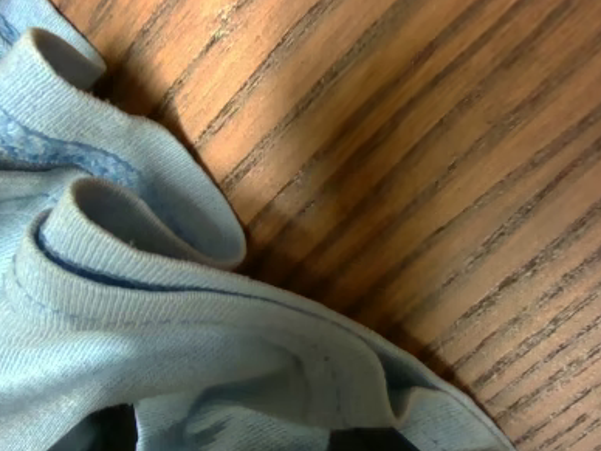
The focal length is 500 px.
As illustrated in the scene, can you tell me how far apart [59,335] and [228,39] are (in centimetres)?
5.7

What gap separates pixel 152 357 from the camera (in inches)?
3.22

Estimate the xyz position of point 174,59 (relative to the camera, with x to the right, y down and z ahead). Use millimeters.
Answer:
(-21, -28, 82)

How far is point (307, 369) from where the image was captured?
3.37 inches

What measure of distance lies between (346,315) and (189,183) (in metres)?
0.036

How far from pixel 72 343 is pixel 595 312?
8.7 cm

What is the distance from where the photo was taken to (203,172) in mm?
86

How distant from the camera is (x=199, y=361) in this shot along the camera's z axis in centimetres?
8.3

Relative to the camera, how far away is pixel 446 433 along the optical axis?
0.296 ft

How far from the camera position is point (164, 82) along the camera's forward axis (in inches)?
3.28

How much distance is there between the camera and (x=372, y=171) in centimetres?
8.5

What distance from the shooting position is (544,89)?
0.080 metres

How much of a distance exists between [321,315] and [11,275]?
0.172ft

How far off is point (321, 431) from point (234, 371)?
0.062 ft

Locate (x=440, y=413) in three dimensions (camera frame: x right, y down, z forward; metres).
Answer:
(0.024, 0.032, 0.089)

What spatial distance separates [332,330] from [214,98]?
4.3 centimetres

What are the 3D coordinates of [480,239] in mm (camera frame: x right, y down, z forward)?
(29, 2, 87)

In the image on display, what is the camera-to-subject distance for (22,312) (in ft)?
0.263
